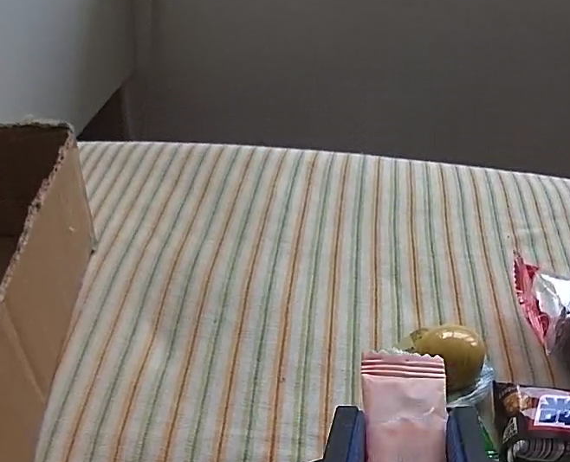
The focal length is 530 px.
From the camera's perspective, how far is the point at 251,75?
0.732 meters

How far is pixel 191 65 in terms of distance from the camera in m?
0.736

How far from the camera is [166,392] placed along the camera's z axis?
19.4cm

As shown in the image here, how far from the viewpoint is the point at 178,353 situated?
210 millimetres

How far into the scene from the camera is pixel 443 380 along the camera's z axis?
11.9 centimetres

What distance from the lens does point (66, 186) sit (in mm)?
205

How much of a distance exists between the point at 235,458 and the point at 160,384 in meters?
0.043

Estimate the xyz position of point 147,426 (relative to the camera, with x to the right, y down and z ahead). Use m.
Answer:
(-0.052, 0.069, 0.181)

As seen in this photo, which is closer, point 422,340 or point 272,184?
point 422,340

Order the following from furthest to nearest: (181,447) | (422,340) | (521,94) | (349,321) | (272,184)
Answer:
(521,94) → (272,184) → (349,321) → (422,340) → (181,447)

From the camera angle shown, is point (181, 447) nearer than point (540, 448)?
No

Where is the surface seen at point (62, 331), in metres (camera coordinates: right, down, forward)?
(-0.095, 0.039, 0.207)

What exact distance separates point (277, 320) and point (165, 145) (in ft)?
0.498

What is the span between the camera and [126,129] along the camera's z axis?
0.805m

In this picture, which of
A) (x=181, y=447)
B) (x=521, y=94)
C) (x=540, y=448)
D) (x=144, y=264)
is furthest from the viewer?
(x=521, y=94)

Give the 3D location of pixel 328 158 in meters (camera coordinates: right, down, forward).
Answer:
(0.025, -0.043, 0.316)

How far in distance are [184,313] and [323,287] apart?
0.204ft

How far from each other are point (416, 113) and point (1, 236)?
60.3 centimetres

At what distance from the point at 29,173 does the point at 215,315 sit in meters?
0.115

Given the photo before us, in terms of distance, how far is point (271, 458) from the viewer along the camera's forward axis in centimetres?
17.3

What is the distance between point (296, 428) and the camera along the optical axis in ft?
0.598

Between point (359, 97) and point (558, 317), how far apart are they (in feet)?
1.902

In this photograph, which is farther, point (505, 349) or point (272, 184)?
point (272, 184)
